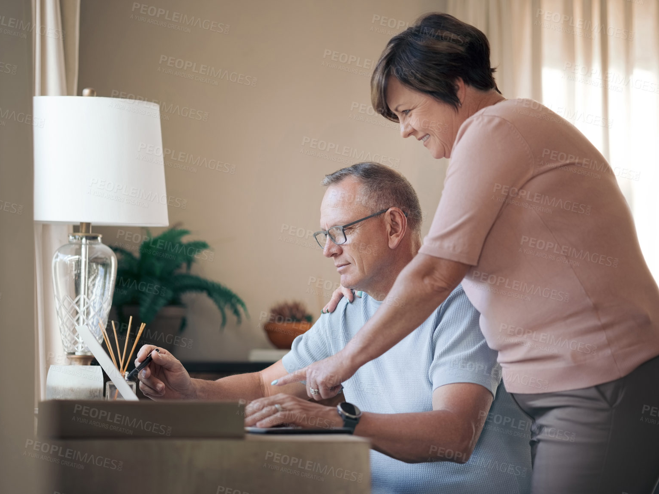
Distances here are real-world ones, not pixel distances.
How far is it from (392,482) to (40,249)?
1.46 metres

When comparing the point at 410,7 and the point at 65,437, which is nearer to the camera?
the point at 65,437

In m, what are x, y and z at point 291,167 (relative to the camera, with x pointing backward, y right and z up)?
(-3.53, -0.20, 0.42)

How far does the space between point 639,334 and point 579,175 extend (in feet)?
0.87

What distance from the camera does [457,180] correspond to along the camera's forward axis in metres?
1.08

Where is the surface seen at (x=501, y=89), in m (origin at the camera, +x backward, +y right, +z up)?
(-3.63, 0.93, 0.85)

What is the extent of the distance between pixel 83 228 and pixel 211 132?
181cm

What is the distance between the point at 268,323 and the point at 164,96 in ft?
4.19

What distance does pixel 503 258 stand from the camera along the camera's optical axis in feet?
3.57

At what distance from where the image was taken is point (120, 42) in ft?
11.1

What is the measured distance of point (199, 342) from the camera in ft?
11.0

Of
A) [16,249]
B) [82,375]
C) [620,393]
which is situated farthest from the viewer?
[82,375]

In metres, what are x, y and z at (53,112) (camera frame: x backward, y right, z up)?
(-1.64, -0.67, 0.33)

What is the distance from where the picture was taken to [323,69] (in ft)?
11.7

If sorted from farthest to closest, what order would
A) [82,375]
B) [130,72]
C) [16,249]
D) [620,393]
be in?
[130,72]
[82,375]
[620,393]
[16,249]

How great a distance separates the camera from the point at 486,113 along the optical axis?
1.10m

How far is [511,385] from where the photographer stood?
1.11 meters

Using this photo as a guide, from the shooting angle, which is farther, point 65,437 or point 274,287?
point 274,287

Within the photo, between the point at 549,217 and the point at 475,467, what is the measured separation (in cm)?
56

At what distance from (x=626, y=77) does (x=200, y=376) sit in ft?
8.96

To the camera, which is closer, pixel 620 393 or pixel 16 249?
pixel 16 249

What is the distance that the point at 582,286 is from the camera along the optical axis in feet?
3.37

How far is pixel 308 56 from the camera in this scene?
3.57 metres
